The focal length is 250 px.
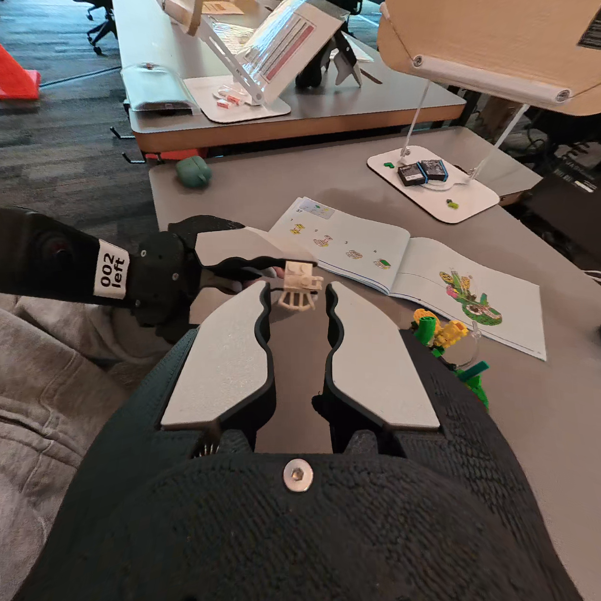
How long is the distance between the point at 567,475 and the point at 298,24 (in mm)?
797

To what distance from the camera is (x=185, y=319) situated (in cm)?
18.2

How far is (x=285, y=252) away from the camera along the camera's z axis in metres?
0.155

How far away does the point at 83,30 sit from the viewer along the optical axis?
3.050m

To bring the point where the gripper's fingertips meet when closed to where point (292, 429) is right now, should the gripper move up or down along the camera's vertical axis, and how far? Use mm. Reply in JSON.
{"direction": "down", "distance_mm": 130}

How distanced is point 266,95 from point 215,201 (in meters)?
0.268

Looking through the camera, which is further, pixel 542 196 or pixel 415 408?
pixel 542 196

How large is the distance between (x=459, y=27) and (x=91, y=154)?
2.179 meters

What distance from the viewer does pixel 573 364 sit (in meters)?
0.298

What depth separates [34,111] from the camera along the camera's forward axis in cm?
194.7

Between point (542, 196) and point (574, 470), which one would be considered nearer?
point (574, 470)

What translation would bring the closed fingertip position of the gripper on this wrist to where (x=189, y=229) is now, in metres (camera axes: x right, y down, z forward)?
(-0.082, -0.045, 0.043)

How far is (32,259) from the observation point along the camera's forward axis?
129mm

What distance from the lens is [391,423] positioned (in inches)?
2.48

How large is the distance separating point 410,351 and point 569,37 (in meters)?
0.498

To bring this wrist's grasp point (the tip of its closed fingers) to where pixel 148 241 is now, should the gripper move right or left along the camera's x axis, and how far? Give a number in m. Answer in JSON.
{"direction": "left", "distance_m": 0.119}

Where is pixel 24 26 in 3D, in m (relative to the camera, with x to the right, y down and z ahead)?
(-3.256, -3.234, 2.975)

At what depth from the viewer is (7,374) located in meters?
0.169

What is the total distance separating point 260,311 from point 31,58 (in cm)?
429.1

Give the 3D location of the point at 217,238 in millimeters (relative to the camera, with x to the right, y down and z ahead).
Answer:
(-58, -44, 176)

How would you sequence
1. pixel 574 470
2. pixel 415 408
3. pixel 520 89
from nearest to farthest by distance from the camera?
pixel 415 408, pixel 574 470, pixel 520 89

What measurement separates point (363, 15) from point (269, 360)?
5.042 metres

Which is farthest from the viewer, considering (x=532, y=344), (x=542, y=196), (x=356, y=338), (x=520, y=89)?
(x=542, y=196)

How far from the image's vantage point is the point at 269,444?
23.0 centimetres

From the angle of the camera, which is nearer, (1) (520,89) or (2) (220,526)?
(2) (220,526)

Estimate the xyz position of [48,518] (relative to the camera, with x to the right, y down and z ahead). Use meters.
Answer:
(-0.150, 0.130, 0.150)

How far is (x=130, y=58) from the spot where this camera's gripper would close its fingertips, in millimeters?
838
